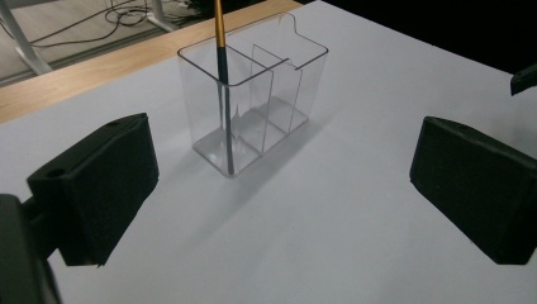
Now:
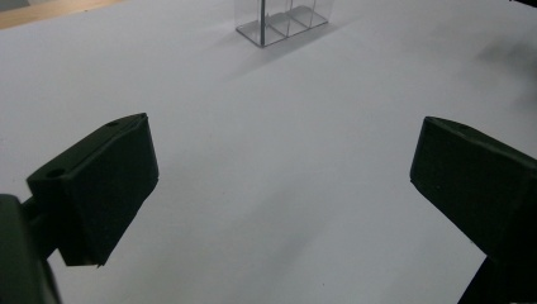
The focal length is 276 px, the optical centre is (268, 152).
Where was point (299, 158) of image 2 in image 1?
out of view
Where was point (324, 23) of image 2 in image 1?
[305, 122]
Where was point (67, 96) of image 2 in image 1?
out of view
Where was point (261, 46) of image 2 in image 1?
[230, 175]
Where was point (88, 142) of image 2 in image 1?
on the gripper
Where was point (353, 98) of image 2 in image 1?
[364, 255]
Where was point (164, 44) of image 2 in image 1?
hidden
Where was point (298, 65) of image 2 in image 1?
[282, 202]
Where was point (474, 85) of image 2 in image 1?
hidden
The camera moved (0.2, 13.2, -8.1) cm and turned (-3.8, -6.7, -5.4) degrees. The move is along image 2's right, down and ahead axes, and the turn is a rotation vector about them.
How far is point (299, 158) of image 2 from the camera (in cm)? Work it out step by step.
Match in image 1: out of view, so can't triangulate
Estimated depth ≈ 23.7 cm
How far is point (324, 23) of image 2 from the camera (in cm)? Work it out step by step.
Match in image 1: (305, 122)
Lens distortion: small
With the camera's turn undone = (305, 122) rotated by (3.8, 6.7, 5.4) degrees = (343, 108)
Disparity in y = 108 − 23 = 85 px
Pixels from centre = 108 − 152 = -44 px
Depth = (focal length × move down − pixels from centre × move ahead) / disparity = (276 × 13.2 − (-44) × (-8.1)) / 85 = (3643.2 − 356.4) / 85 = 3286.8 / 85 = 38.7 cm
